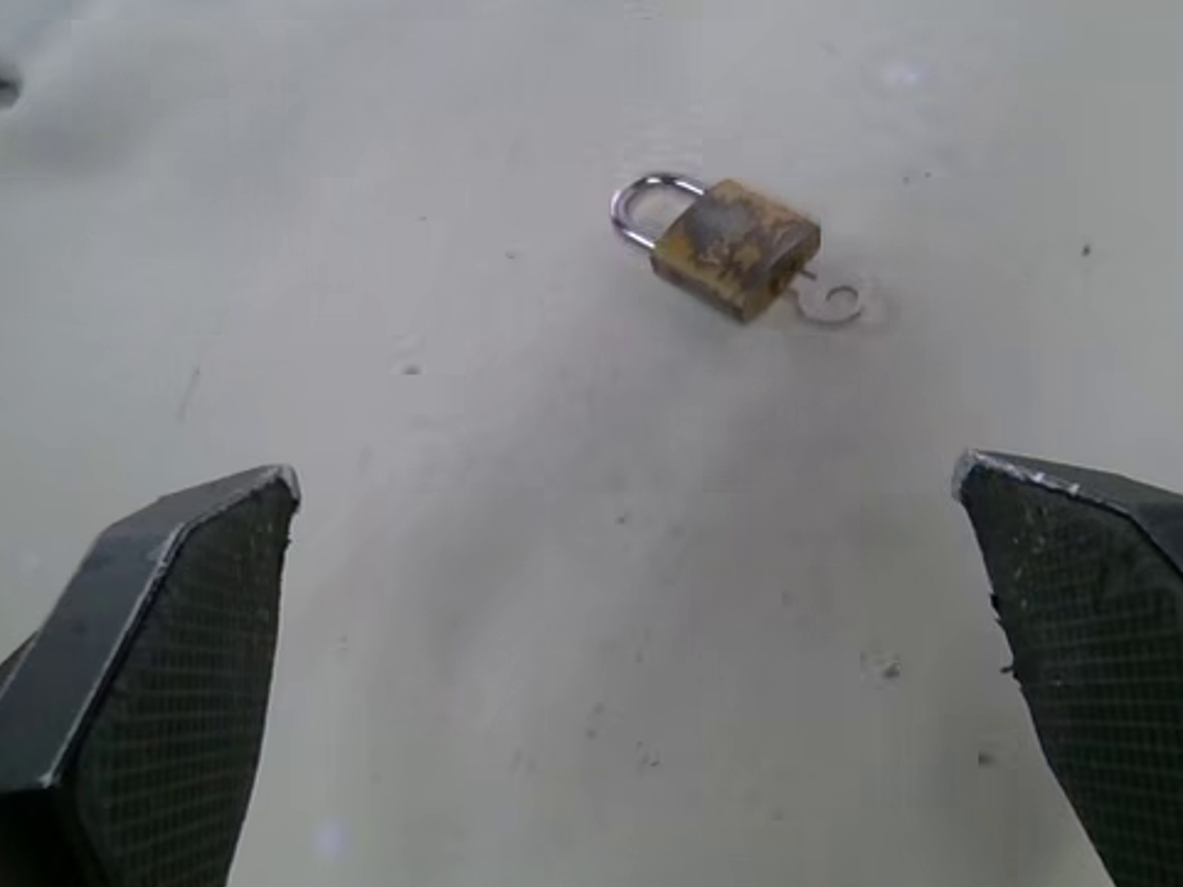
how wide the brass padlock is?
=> 2.1 cm
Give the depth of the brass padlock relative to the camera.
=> 15.6 cm
